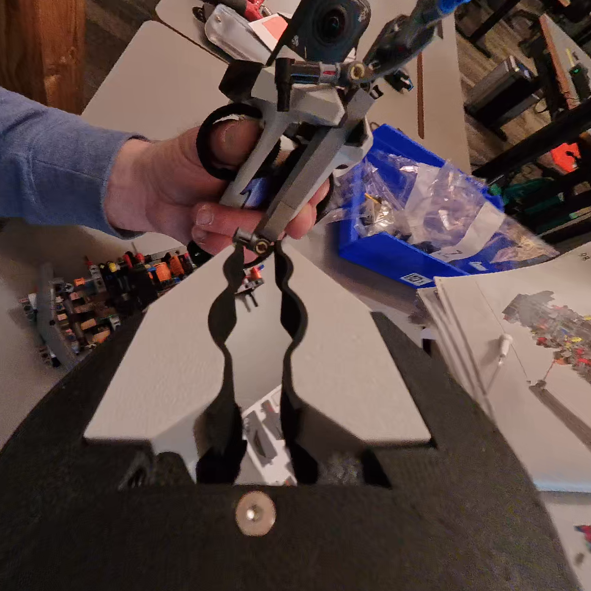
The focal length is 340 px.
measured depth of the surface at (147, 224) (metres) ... 0.252
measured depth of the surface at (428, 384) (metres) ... 0.079
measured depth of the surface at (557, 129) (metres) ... 0.845
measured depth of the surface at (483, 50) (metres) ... 3.625
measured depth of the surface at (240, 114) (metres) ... 0.172
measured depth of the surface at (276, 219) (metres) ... 0.141
